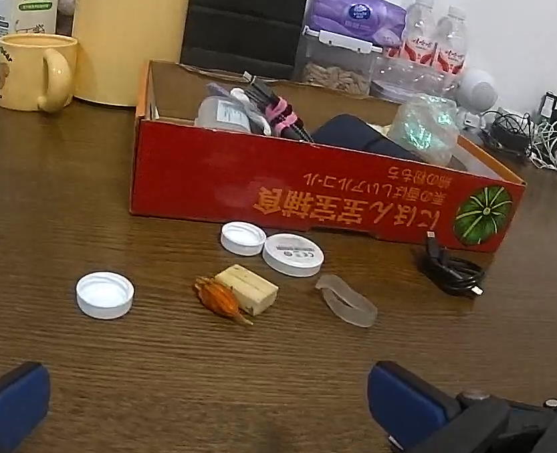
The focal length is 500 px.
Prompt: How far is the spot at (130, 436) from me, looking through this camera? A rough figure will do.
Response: Approx. 7in

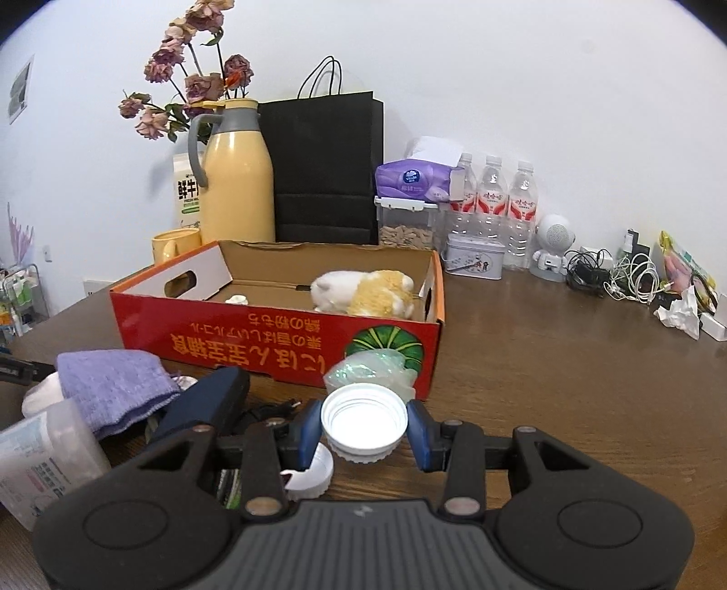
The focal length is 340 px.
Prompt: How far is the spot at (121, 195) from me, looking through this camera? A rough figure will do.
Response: Approx. 33in

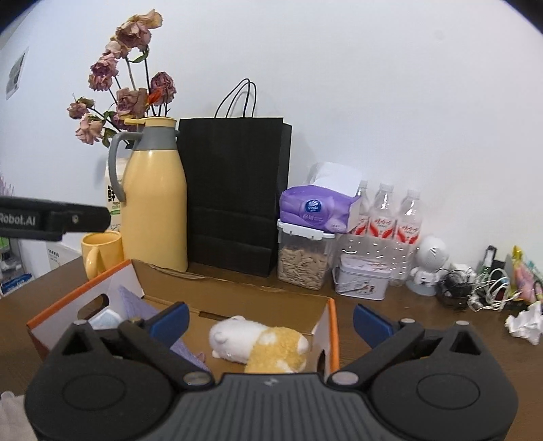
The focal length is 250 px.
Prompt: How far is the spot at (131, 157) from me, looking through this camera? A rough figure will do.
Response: Approx. 15in

